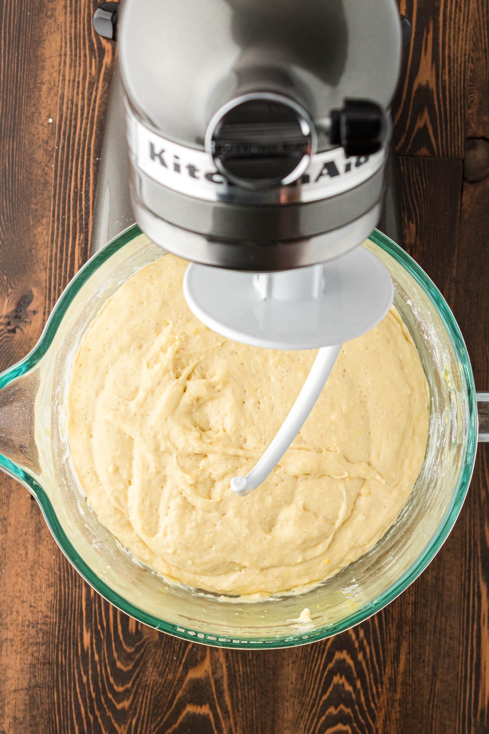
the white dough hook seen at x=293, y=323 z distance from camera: 14.8 in.
